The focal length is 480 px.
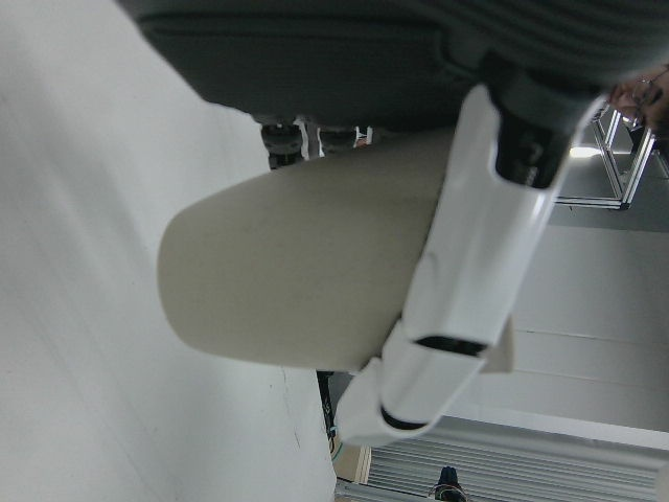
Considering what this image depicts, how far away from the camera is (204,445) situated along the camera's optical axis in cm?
51.6

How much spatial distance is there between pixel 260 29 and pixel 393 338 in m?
0.064

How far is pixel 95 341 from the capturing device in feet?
1.114

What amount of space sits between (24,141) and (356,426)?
10.10 inches

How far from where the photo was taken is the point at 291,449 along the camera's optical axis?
0.832m

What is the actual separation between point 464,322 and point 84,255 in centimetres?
30.4

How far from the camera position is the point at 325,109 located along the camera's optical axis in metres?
0.090

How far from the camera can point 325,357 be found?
12.1 cm

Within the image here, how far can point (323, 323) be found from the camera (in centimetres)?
11.5

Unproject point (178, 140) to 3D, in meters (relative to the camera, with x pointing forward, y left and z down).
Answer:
(0.415, 0.136, -0.093)

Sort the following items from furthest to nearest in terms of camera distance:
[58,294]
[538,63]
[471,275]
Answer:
[58,294] > [471,275] > [538,63]

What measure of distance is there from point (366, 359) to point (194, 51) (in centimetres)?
7.7

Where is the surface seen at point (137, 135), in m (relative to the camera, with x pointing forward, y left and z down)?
(0.363, 0.149, -0.085)

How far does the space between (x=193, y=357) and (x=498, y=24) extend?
466mm

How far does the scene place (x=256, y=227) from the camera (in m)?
0.124

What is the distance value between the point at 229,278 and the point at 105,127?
0.257m

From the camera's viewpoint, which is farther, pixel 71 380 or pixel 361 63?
pixel 71 380

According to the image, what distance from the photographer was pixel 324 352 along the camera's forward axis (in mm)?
120

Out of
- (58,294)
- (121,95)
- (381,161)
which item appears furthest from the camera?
(121,95)

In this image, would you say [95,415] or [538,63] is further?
[95,415]

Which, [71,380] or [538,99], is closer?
[538,99]

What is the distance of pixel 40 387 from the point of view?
0.973 feet

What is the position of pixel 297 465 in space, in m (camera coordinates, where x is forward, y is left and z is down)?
(0.879, 0.071, 0.395)
